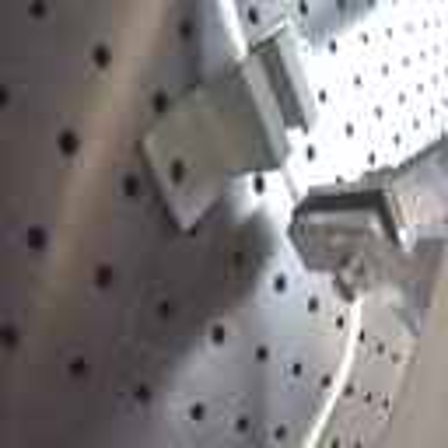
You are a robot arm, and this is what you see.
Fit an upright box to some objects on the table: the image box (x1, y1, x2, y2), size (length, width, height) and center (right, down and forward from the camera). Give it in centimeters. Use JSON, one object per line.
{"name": "metal bracket", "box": [140, 21, 318, 231], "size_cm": [5.5, 2.9, 2.9], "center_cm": [0.3, -2.5, 12.7]}

